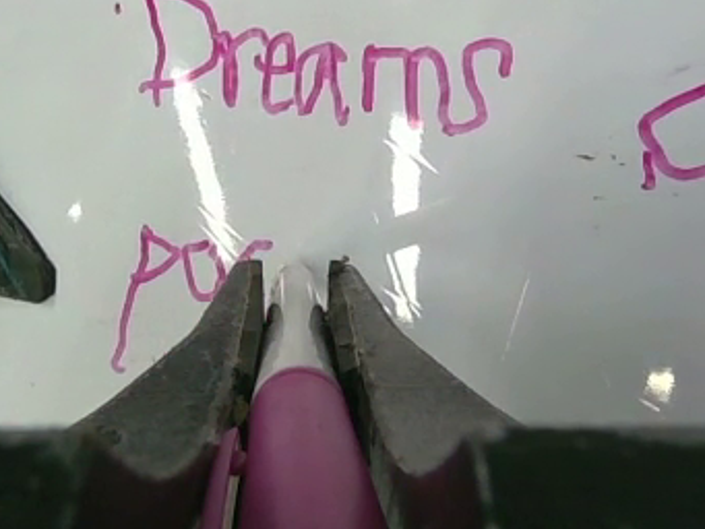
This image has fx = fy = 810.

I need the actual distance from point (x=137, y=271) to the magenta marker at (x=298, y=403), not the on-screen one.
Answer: Approximately 16.0 centimetres
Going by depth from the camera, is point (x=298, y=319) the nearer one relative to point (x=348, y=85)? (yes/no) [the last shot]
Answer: Yes
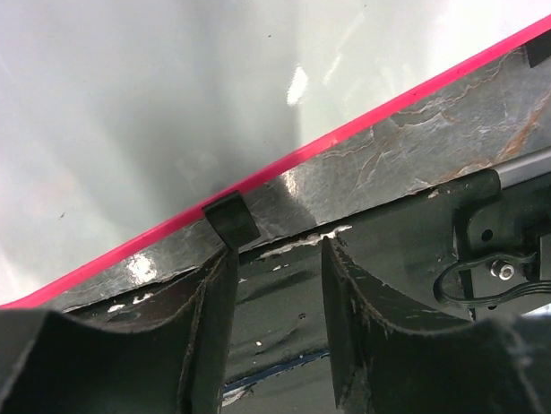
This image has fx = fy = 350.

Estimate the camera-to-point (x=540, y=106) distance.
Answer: Approximately 16.4 centimetres
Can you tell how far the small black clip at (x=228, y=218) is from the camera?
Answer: Approximately 12.0 centimetres
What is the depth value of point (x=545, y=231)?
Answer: Approximately 16.3 centimetres
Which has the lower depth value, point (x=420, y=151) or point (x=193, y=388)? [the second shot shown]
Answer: Point (x=193, y=388)
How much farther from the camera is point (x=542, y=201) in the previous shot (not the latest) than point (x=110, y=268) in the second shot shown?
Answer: 4.2 centimetres
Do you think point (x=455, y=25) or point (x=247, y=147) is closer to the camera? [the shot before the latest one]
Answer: Point (x=455, y=25)
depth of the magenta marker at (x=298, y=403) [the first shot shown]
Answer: Approximately 9.3 centimetres
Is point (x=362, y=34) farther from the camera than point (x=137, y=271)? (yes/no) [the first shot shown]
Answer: No
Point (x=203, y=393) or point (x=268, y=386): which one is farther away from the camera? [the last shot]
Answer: Point (x=268, y=386)
